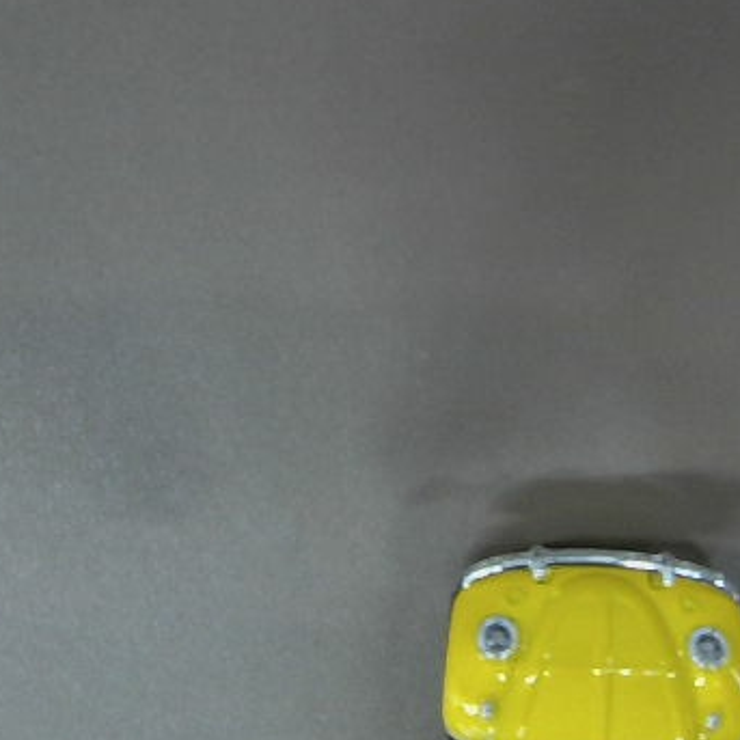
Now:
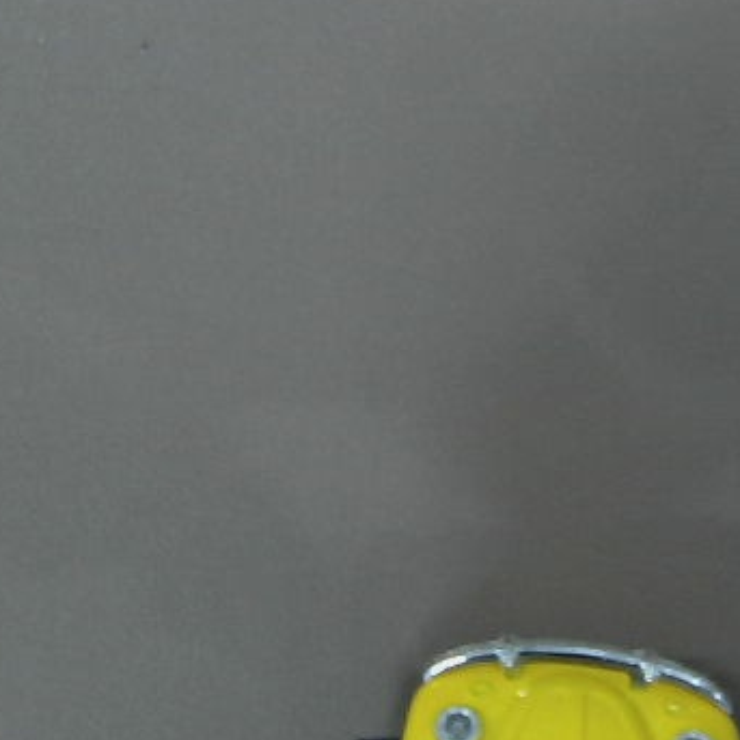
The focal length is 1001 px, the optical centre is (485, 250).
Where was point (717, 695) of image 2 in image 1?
moved
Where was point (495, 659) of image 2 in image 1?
moved
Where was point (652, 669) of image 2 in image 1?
moved
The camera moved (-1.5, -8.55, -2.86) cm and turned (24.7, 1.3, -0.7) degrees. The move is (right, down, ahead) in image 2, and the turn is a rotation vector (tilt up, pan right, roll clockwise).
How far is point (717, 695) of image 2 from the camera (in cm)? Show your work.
Match in image 1: it moved, so can't triangulate
Depth: about 14.9 cm
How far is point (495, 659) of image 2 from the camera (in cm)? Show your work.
Match in image 1: it moved, so can't triangulate
Depth: about 15.1 cm
